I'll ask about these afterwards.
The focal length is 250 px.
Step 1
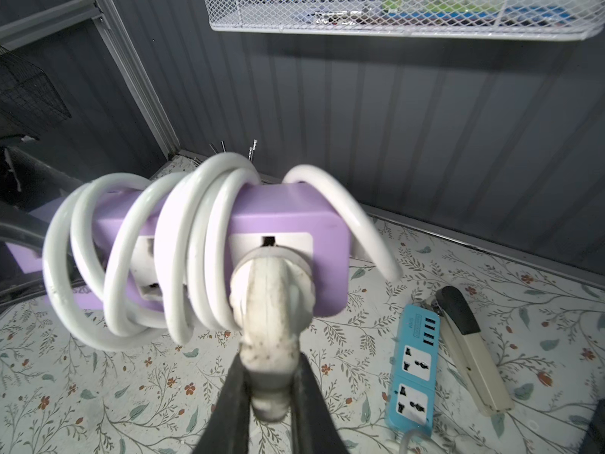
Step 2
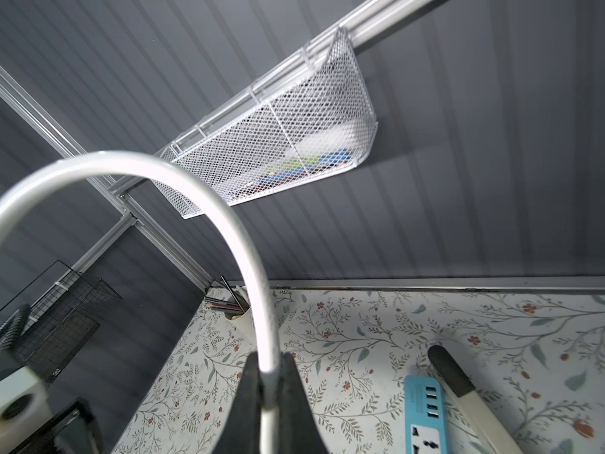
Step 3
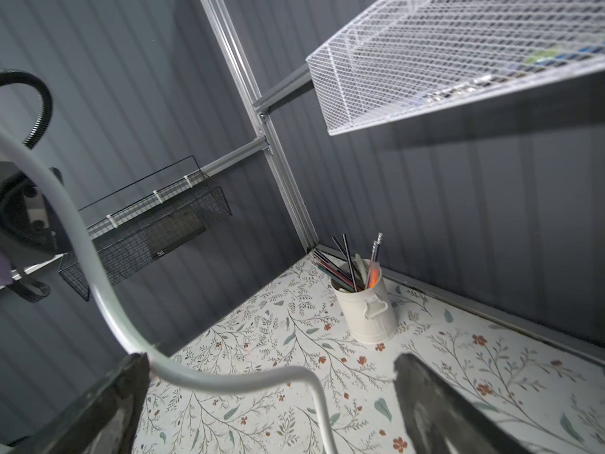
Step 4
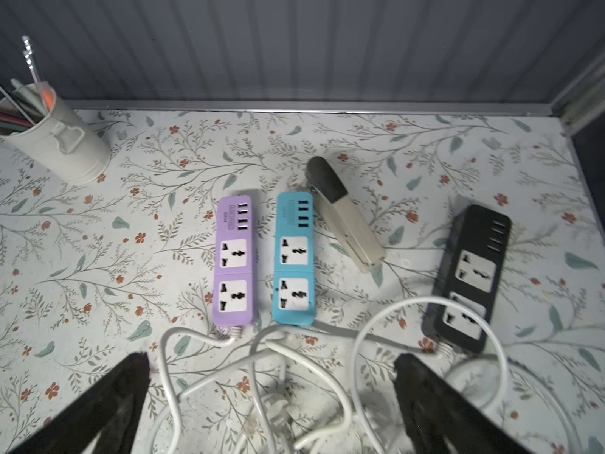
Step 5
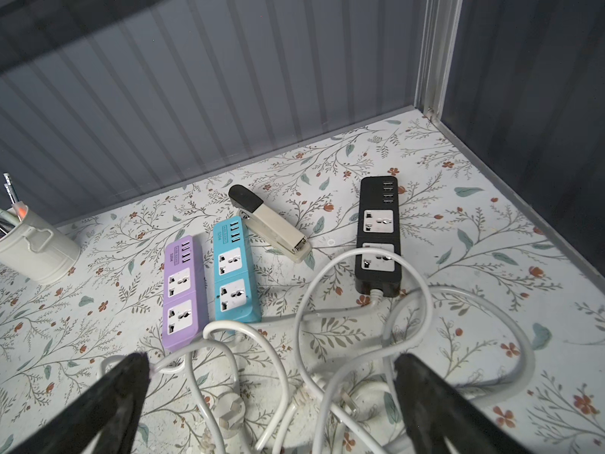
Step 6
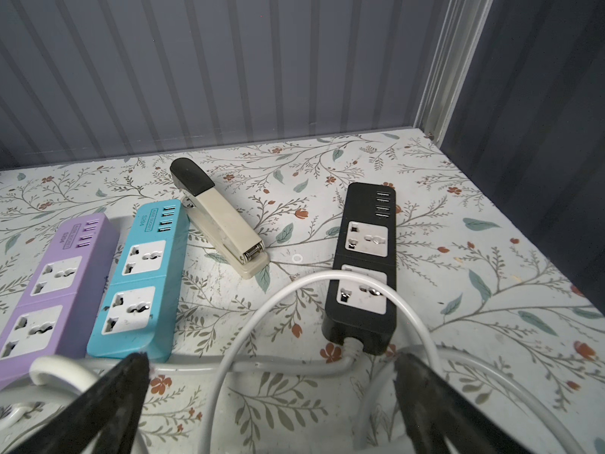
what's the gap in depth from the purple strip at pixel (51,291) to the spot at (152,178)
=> approx. 15.6 centimeters
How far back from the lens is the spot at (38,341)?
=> approx. 16.7 centimeters
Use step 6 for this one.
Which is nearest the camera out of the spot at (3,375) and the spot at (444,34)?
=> the spot at (3,375)
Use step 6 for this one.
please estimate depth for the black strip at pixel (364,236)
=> approx. 23.5 centimeters
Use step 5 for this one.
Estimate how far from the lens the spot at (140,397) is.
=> approx. 8.7 centimeters
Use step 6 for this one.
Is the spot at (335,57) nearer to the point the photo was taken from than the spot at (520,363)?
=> no
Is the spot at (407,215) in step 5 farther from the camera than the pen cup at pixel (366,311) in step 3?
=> no
